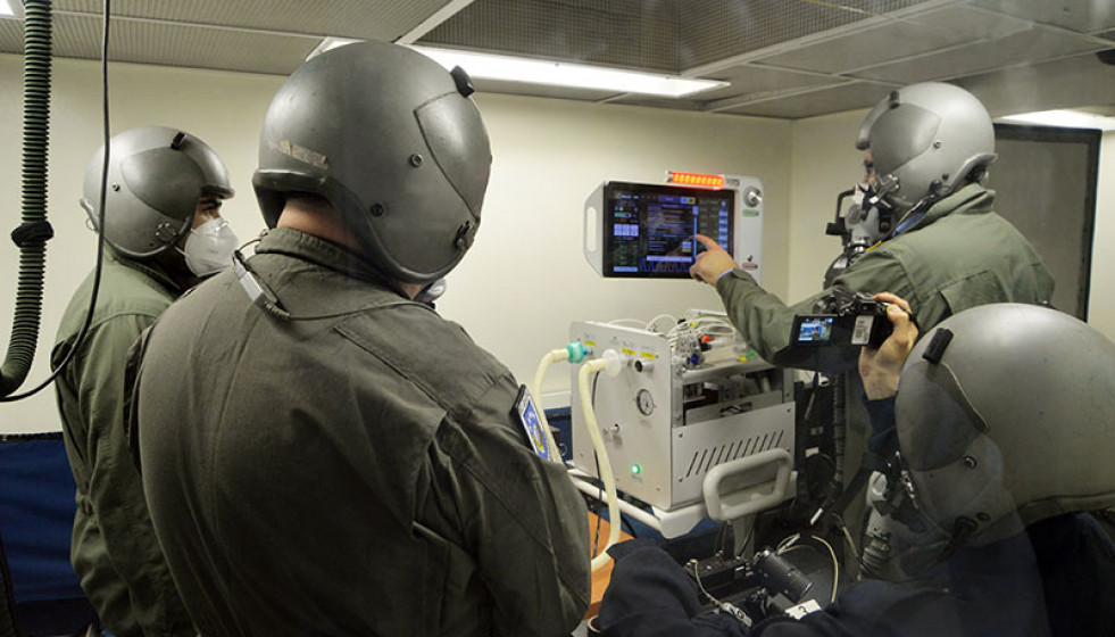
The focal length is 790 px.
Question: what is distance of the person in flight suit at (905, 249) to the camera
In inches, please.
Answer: It's about 58.4 inches away.

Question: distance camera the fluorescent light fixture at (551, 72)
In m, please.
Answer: Around 2.330 meters.

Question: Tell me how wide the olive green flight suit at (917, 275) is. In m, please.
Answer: About 0.506 meters.

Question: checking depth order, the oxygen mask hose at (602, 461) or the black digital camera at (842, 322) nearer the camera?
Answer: The black digital camera is in front.

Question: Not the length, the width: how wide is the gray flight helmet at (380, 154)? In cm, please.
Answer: I'd put it at 29.6 centimeters.

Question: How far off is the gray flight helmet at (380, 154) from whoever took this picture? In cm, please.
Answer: I'd say 95.6 centimeters.

